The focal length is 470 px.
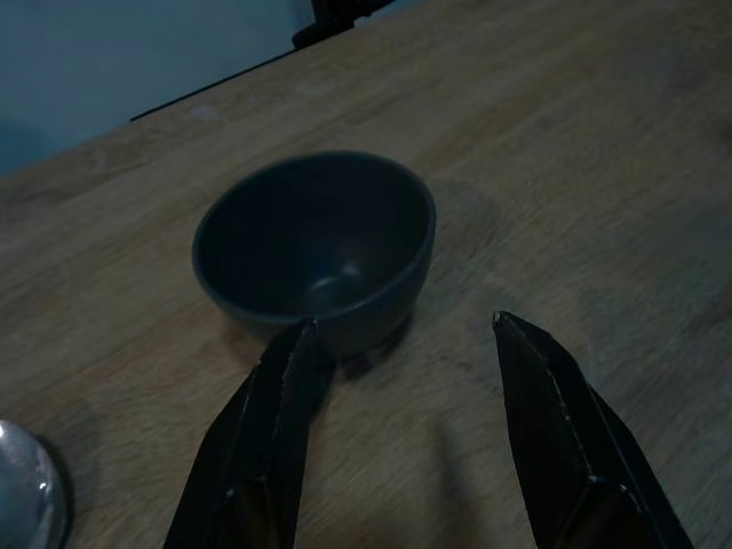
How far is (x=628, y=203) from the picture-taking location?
9.91 inches

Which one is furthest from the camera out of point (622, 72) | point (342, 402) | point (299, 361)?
point (622, 72)

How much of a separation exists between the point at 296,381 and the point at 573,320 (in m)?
0.160

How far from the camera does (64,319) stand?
0.252m

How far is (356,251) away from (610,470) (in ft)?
0.559

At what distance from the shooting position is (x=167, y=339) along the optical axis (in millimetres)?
234

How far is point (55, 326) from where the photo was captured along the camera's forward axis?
25.0 cm

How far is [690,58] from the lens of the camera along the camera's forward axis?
1.123ft

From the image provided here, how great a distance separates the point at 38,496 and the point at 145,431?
4.1cm

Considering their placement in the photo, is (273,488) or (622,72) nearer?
(273,488)

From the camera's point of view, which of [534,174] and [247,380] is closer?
[247,380]

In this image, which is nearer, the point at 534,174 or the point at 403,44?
the point at 534,174

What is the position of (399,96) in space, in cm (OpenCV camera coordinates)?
(2.4, -14.0, 36.8)

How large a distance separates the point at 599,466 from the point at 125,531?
0.177 metres

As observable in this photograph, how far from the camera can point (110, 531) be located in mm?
174

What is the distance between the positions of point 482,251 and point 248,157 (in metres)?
0.191

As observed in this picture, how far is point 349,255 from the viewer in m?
0.229

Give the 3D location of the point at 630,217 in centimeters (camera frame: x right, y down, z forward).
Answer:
(13.8, -3.0, 24.4)

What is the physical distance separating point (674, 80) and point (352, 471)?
1.115 ft

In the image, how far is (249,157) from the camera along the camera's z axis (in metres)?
0.341

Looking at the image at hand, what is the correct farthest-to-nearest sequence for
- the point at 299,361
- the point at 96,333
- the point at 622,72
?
the point at 622,72 > the point at 96,333 > the point at 299,361

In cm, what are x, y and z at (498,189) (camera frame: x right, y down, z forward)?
(7.6, -5.0, 27.4)

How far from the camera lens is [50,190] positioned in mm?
345
